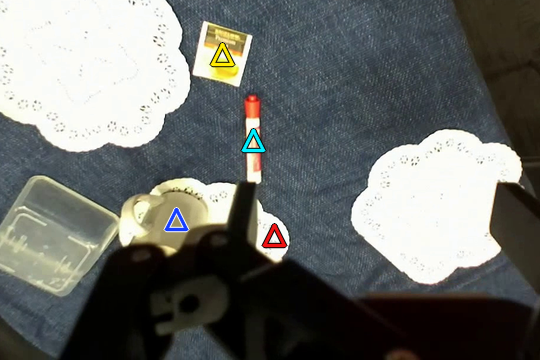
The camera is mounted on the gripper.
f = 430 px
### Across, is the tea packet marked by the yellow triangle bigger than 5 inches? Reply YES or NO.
NO

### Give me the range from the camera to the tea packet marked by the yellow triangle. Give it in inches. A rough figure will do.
Depth: 20 inches.

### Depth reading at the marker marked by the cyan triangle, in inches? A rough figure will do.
Somewhere near 22 inches.

